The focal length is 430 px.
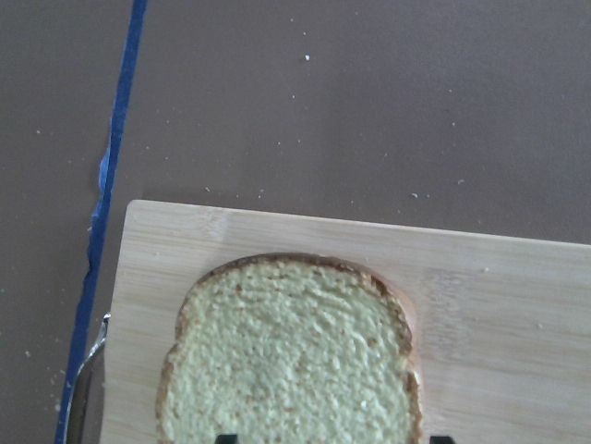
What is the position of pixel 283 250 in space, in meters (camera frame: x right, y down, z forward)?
(-0.007, 0.014, 0.207)

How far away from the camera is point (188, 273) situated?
0.711ft

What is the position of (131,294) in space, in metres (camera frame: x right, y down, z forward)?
(-0.086, 0.039, 0.223)

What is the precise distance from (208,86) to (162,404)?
16.6 cm

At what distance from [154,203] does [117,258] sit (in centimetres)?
4.4

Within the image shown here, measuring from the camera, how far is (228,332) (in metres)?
0.18

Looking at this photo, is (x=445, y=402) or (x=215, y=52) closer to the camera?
(x=445, y=402)

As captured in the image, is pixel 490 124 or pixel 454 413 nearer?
pixel 454 413

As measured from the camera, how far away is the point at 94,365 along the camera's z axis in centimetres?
23.4

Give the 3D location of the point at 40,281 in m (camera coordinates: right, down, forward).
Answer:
(-0.154, 0.037, 0.256)

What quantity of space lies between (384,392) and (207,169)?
14.5 cm

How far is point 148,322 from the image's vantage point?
218 mm

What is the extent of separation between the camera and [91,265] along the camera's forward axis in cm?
24.8

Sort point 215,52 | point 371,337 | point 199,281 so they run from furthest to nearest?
point 215,52 > point 199,281 > point 371,337

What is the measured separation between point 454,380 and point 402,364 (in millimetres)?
31

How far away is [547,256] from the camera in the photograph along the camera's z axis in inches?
7.05

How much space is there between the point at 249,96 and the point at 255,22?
43mm

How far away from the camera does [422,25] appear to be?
215 millimetres

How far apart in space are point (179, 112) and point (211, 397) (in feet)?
0.51

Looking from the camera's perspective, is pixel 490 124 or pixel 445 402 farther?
pixel 490 124

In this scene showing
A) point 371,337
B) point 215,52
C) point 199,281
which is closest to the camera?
point 371,337

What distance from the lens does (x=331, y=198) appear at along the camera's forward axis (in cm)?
21.7

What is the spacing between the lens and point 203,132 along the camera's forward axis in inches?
9.43
